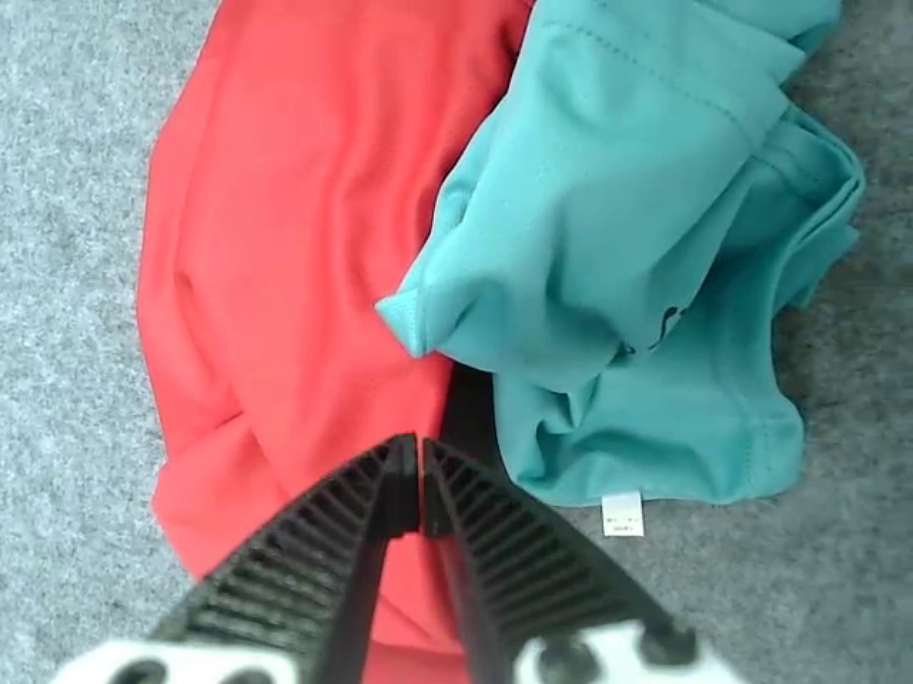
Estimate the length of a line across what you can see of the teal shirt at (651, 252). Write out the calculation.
Physical size ~ 13.4 cm
Edges: (421, 252), (845, 252)
Size in the image = 845 - 421 = 424 px
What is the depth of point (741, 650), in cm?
23.6
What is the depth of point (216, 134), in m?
0.228
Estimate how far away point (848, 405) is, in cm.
22.6
